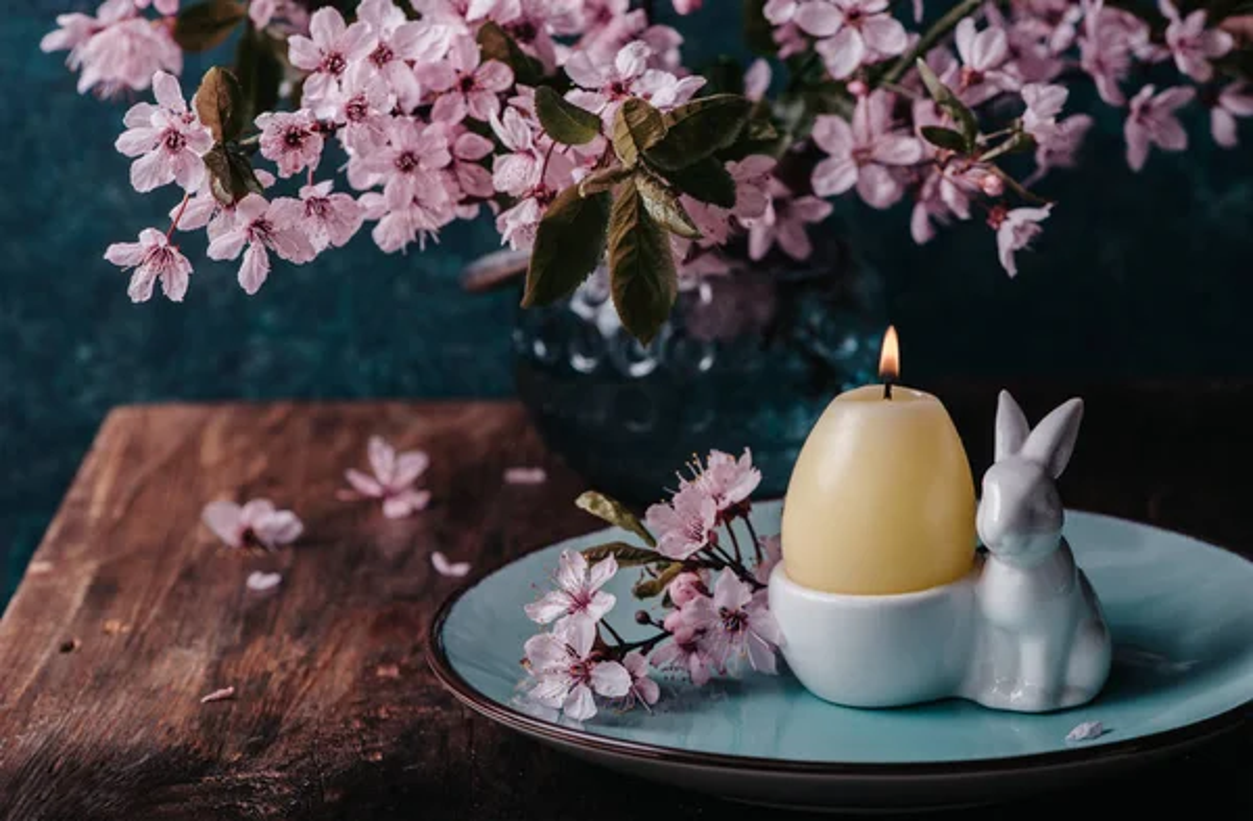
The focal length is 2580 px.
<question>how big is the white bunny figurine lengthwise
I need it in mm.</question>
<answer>75</answer>
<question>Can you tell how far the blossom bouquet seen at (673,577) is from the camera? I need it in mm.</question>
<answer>641</answer>
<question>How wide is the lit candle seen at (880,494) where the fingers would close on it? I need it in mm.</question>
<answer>44</answer>
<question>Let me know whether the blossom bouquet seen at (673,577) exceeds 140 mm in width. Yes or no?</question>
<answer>No.</answer>
